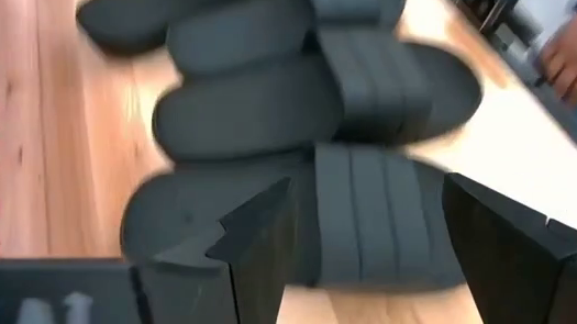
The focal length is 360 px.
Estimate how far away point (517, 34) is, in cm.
33.3
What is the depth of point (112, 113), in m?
0.307
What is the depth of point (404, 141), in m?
0.289
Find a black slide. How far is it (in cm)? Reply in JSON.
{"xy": [372, 89], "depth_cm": 25.3}
